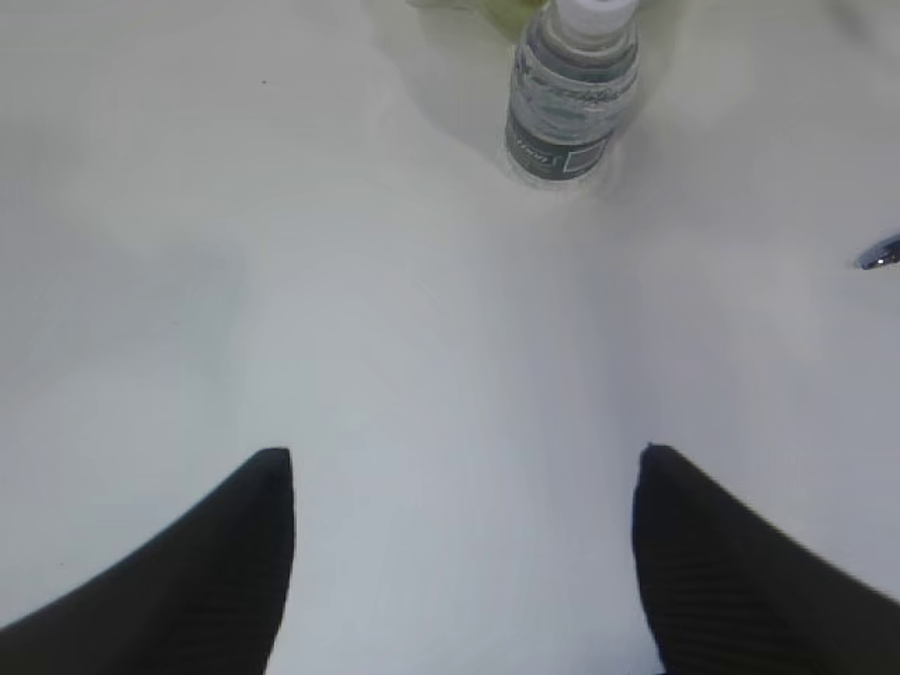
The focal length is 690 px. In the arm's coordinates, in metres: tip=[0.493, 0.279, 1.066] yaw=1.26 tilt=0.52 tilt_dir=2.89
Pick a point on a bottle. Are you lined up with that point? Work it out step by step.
Bottle: at (573, 87)
Spot straight below the gripper: (475, 444)
Offset right in the picture ~ 0.044 m
Offset up in the picture ~ 0.160 m
Picture right, in the arm's axes = (cos(yaw), sin(yaw)) = (cos(1.26), sin(1.26)) = (0.306, 0.952)
Picture up, in the arm's axes = (-sin(yaw), cos(yaw)) = (-0.952, 0.306)
Move = offset right * picture right + offset up * picture up = 0.044 * (0.306, 0.952) + 0.160 * (-0.952, 0.306) = (-0.139, 0.091) m
New position = tip + move = (0.493, 0.279) + (-0.139, 0.091) = (0.354, 0.370) m
Length of the move = sqrt((-0.139)**2 + 0.091**2) = 0.166 m
Lined up (within 0.02 m)? 0.166 >= 0.02, so no
